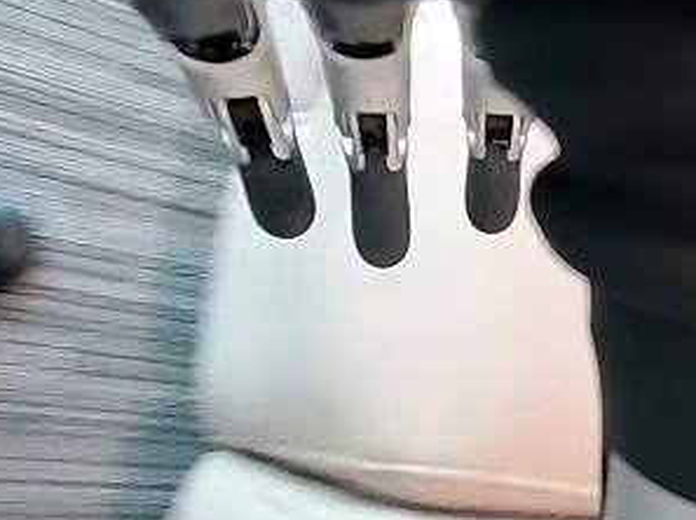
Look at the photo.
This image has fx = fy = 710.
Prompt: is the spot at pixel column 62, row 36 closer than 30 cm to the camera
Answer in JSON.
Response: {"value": false}

